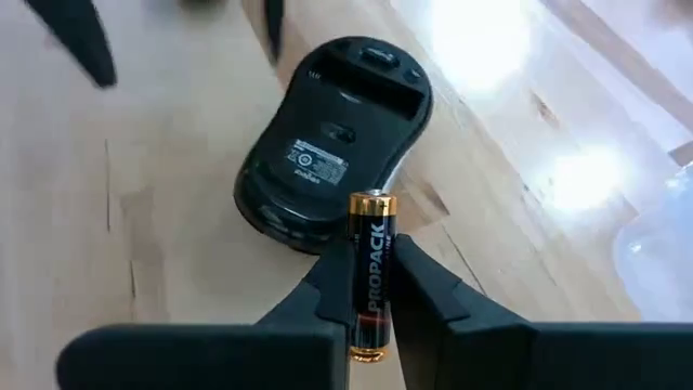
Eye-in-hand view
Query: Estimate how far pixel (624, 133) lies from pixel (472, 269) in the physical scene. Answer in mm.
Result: 130mm
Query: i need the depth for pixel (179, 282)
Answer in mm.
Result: 141mm
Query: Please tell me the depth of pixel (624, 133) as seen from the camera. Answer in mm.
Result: 197mm
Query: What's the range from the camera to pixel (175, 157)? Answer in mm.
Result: 167mm
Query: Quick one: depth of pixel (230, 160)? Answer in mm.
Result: 168mm
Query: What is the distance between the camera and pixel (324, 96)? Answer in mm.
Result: 144mm
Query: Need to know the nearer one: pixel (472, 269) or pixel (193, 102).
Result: Pixel (472, 269)
